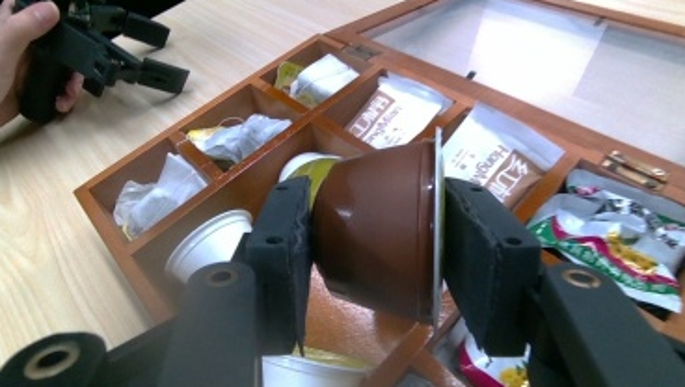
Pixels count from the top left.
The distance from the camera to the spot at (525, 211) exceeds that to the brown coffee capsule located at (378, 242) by 9.0 centimeters.
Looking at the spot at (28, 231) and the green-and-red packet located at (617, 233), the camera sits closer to the green-and-red packet located at (617, 233).
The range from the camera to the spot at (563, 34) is 32.2 centimeters.
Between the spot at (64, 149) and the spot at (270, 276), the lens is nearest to the spot at (270, 276).
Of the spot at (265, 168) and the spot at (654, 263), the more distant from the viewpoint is the spot at (265, 168).
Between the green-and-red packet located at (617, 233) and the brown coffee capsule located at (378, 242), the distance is 13.5 centimeters.
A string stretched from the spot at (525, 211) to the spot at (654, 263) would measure 5.1 centimeters.
